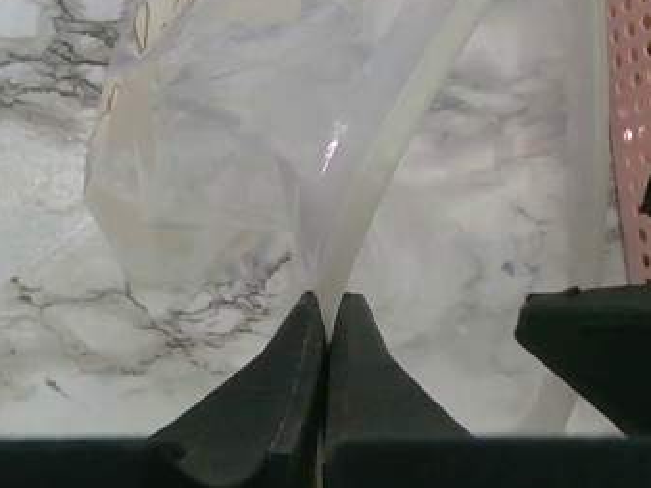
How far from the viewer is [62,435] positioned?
393mm

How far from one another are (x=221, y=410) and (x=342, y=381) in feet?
0.05

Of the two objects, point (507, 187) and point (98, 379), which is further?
point (507, 187)

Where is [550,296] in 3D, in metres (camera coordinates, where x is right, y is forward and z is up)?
(0.047, 0.154, -0.011)

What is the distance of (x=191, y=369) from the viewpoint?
0.40 m

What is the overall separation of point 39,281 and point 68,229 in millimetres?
29

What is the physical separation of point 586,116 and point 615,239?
0.08m

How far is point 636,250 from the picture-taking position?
0.44 meters

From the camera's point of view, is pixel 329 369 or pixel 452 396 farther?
pixel 452 396

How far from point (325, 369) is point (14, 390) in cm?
31.3

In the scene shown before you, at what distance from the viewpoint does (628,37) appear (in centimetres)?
41.9

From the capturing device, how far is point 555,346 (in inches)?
5.93

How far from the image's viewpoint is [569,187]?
1.481 ft

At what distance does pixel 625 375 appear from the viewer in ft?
0.46

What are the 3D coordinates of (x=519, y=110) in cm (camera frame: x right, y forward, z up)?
(11.7, 44.3, 8.0)

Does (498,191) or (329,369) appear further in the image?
(498,191)

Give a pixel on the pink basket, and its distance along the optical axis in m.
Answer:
[632, 66], 0.421 m

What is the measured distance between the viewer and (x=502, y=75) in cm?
44.1
